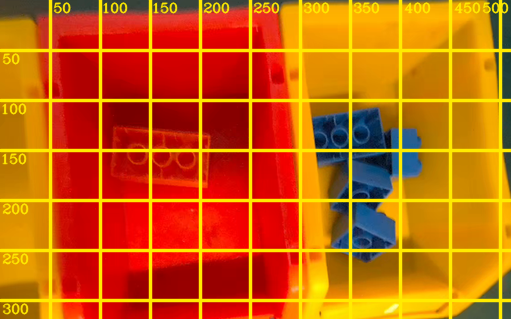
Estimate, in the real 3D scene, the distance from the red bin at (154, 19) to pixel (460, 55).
Roughly 17.0 centimeters.

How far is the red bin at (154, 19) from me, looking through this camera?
Roughly 15.8 centimeters.

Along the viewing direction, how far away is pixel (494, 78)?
Roughly 17.8 centimeters.

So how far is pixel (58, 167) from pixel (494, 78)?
Roughly 22.8 centimeters.

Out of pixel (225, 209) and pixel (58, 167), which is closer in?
Pixel (58, 167).

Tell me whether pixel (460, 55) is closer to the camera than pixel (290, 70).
No.

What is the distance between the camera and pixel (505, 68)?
Roughly 27.6 centimeters.

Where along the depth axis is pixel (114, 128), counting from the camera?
Roughly 20.2 centimeters.

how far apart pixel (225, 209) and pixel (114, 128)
Roughly 9.1 centimeters.

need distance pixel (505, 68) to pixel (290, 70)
Roughly 22.4 centimeters.

